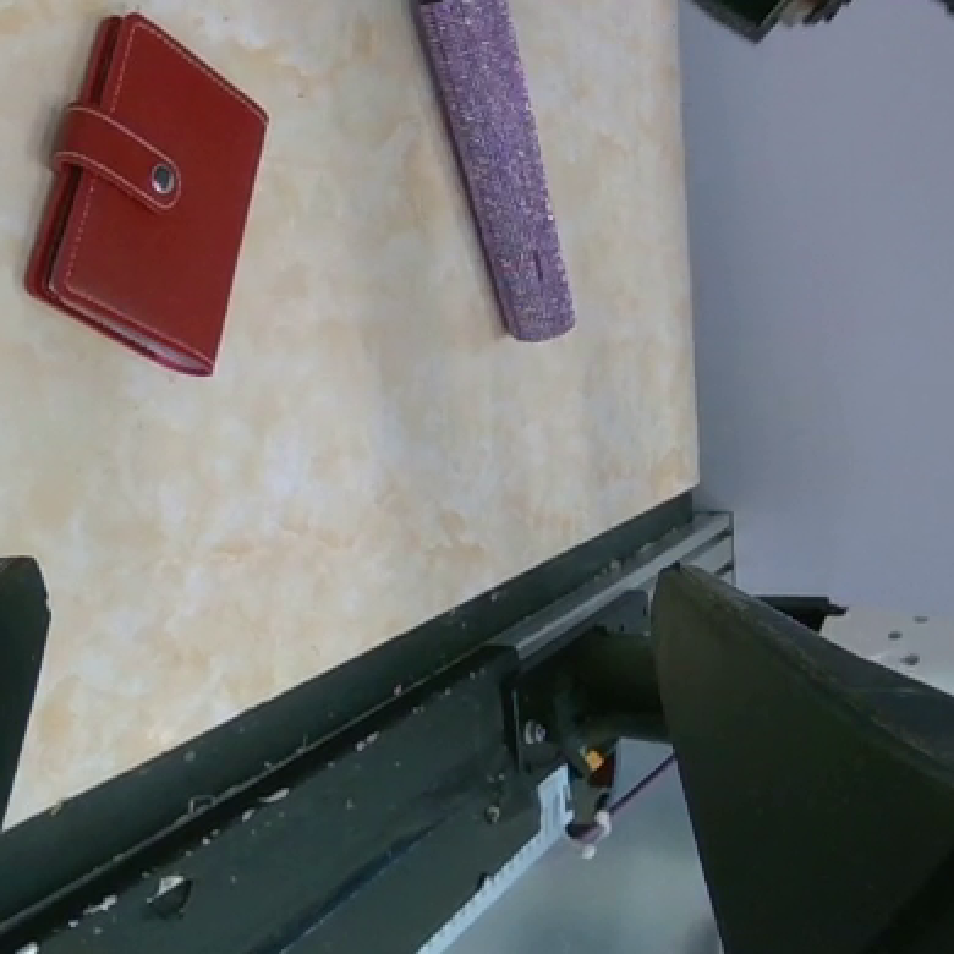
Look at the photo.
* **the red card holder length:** 107 millimetres
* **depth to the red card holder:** 358 millimetres
